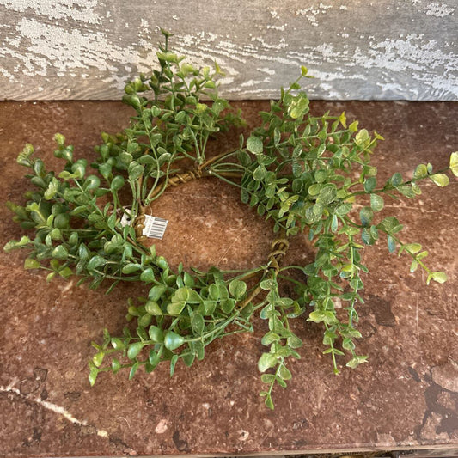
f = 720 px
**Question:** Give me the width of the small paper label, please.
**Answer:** In reality, the small paper label is 0.015 m wide.

